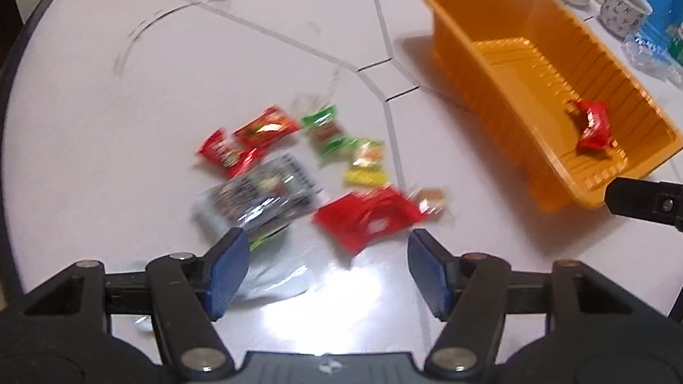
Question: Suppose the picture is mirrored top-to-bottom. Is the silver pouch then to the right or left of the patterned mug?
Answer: left

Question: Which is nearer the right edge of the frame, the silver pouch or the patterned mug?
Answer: the patterned mug

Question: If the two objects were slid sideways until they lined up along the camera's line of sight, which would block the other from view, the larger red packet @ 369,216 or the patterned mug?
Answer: the larger red packet

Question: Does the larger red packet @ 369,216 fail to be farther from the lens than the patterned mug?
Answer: yes

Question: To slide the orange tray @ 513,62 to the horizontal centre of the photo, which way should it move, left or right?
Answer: left

